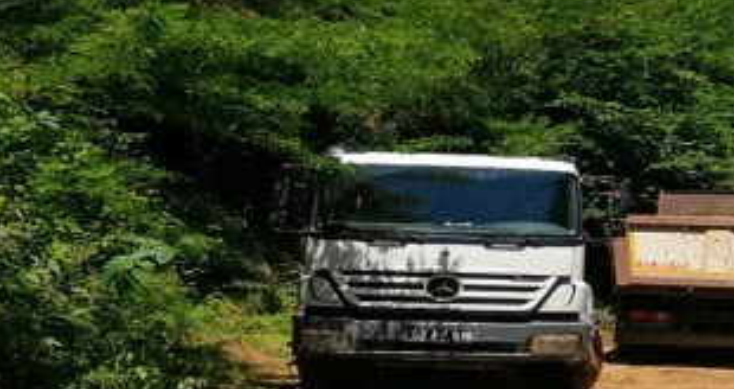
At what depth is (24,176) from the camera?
21.9ft

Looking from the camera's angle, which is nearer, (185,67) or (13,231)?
(13,231)

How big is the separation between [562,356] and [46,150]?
17.0ft

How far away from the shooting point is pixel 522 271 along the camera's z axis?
10630 millimetres

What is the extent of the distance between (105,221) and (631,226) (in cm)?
871

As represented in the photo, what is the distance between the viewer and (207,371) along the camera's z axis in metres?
11.3

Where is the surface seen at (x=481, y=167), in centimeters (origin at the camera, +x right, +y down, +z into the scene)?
(106, -25, 1140)

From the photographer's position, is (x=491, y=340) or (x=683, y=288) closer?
(x=491, y=340)

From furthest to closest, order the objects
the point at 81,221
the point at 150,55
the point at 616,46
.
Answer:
the point at 616,46, the point at 150,55, the point at 81,221

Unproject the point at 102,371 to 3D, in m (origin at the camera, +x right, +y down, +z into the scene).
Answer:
(-1.48, 1.00, 7.25)

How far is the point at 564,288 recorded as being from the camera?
10616mm

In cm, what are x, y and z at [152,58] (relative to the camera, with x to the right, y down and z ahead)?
(-167, -107, 1013)

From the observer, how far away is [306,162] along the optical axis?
11.4 metres

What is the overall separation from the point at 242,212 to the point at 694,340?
654 cm

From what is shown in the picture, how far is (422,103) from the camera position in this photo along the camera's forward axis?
1909cm

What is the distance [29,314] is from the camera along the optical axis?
264 inches

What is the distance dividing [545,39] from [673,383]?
9.71m

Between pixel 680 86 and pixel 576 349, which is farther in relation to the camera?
pixel 680 86

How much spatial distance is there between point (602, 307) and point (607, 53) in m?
4.76

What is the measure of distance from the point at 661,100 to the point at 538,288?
11970 millimetres

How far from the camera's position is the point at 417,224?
11.0 metres

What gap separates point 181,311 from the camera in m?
9.05

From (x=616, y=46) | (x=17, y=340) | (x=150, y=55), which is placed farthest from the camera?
(x=616, y=46)
